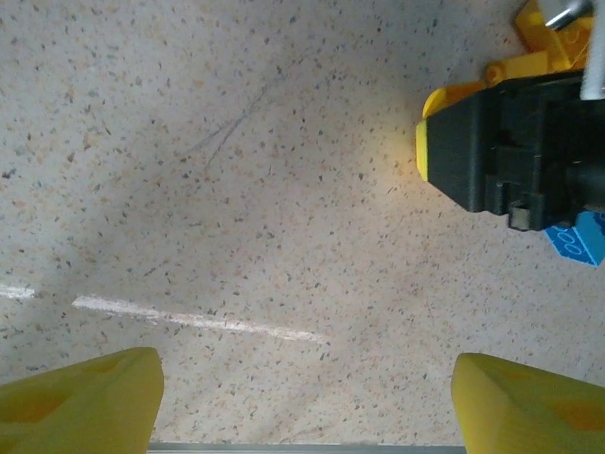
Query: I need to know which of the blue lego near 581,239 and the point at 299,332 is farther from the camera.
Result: blue lego near 581,239
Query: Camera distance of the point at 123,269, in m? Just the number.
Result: 0.203
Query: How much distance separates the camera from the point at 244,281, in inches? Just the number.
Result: 9.1
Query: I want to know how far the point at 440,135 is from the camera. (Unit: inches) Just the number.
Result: 8.2
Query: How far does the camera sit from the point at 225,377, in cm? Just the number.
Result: 24.1
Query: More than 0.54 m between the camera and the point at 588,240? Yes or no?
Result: no
